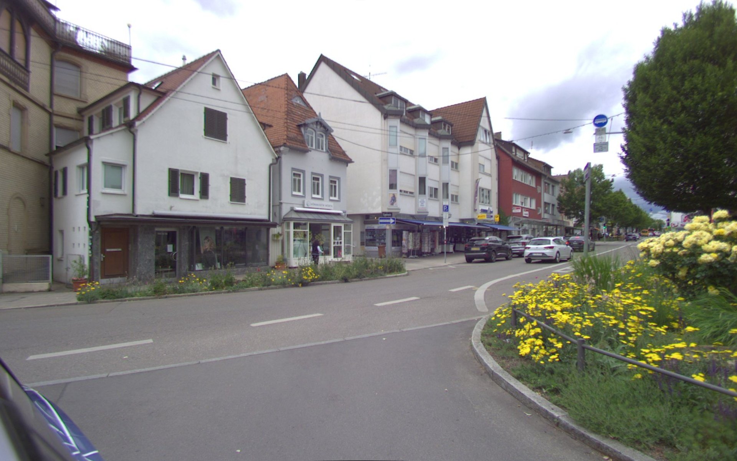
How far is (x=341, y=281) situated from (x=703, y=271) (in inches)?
447

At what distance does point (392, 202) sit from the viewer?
2685cm

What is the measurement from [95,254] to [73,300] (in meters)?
3.31

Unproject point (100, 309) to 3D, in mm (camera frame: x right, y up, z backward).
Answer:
(-6535, -1938, -9557)

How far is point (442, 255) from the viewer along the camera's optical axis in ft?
100

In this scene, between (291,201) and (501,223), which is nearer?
(291,201)

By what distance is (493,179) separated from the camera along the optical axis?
40.0 metres

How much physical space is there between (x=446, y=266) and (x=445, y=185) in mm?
13168

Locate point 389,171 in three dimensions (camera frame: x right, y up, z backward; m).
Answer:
(1.90, 3.92, -27.00)

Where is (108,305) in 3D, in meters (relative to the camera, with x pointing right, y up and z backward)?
(-6.86, -2.01, -10.32)

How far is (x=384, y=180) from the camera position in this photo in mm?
26793

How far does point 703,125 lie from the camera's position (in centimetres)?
1120

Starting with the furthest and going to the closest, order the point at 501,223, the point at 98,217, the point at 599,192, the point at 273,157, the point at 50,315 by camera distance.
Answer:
the point at 599,192, the point at 501,223, the point at 273,157, the point at 98,217, the point at 50,315

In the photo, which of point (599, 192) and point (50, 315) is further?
point (599, 192)

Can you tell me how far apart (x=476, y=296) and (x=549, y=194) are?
5159 cm

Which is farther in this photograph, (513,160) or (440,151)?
(513,160)

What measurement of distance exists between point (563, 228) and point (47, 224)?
6487 cm

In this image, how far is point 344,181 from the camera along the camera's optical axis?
81.9 ft

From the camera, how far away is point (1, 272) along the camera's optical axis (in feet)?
46.7

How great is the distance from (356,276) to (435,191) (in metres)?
19.4

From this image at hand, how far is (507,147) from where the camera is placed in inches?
1713

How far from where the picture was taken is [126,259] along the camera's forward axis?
597 inches

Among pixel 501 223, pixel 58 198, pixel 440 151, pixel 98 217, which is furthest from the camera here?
pixel 501 223
